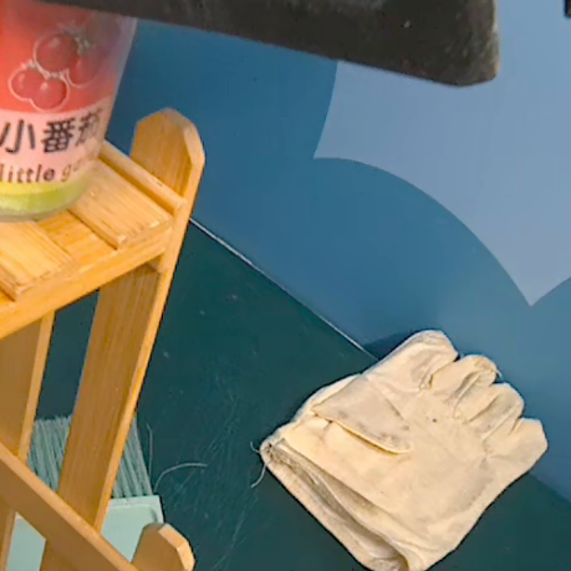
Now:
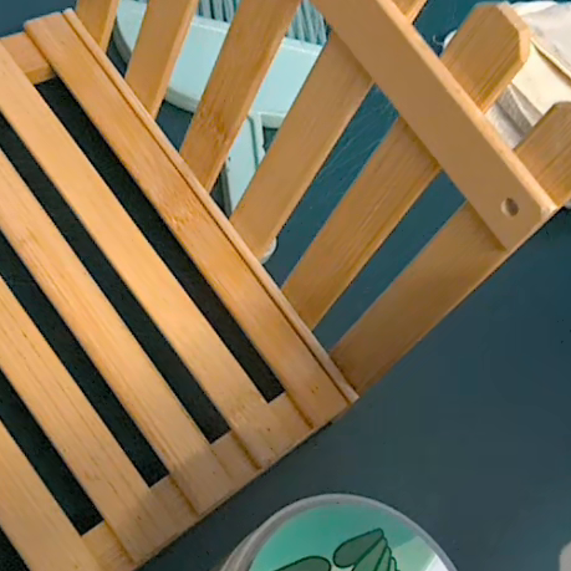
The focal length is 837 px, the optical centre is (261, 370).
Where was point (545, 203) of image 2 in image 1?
out of view
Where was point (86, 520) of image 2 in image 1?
out of view
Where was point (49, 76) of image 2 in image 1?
out of view
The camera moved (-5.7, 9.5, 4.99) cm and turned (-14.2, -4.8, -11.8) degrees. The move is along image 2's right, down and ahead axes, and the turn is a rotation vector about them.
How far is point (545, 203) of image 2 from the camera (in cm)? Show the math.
Same point in image 1: out of view, so can't triangulate
Estimated depth ≈ 24.4 cm
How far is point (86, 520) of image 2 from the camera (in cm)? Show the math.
Same point in image 1: out of view, so can't triangulate
Estimated depth ≈ 29.6 cm
